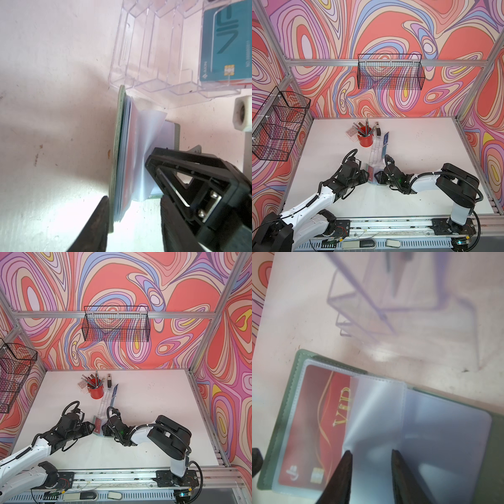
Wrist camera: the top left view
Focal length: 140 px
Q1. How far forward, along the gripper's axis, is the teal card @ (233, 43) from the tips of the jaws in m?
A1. That'd be 0.102 metres.

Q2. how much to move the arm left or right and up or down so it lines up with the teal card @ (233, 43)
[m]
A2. Needs 0.103 metres right and 0.092 metres up to point at the teal card @ (233, 43).

